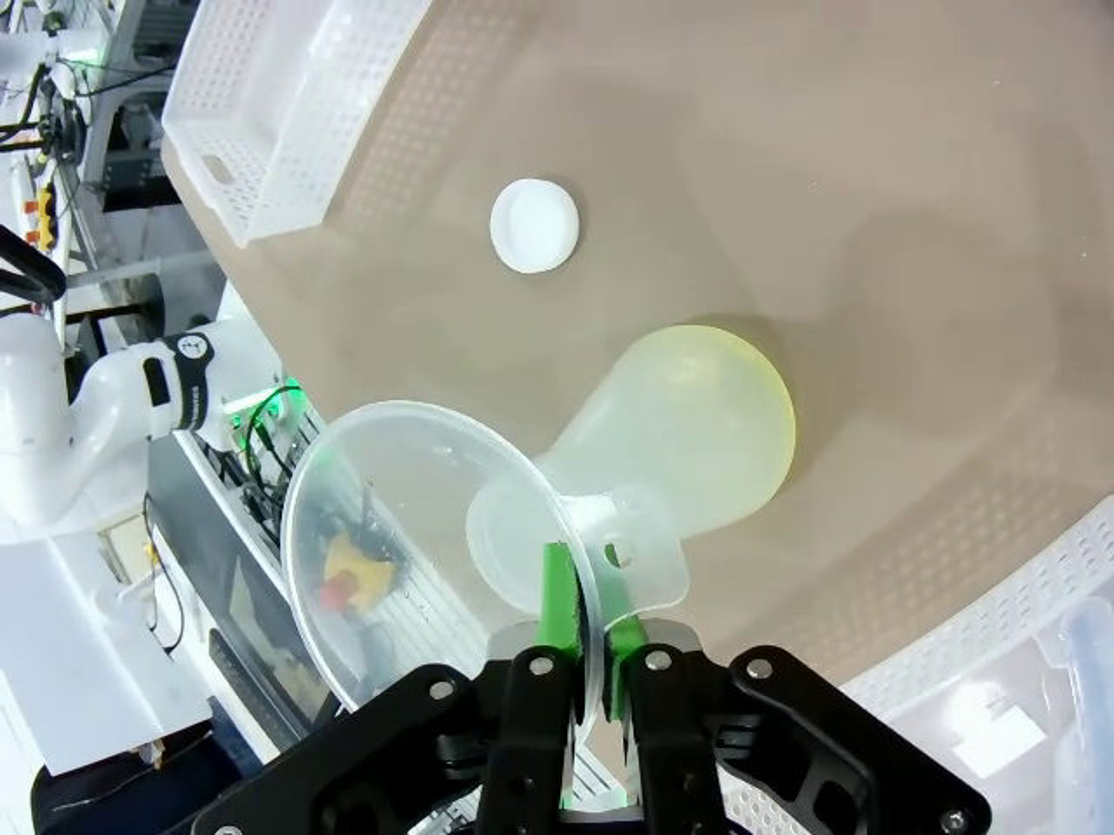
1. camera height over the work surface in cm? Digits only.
30.5
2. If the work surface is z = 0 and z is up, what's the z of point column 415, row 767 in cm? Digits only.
25.9
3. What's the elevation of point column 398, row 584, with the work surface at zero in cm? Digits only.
20.1
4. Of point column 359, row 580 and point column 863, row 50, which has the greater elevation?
point column 359, row 580
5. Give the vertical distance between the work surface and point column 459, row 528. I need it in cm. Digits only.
18.8
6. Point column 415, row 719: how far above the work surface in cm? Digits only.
25.7
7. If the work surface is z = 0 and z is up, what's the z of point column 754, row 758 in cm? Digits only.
22.4
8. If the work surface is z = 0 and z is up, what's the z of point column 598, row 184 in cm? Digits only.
0.0
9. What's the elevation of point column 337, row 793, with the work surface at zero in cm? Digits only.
27.4
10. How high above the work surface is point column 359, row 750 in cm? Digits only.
26.7
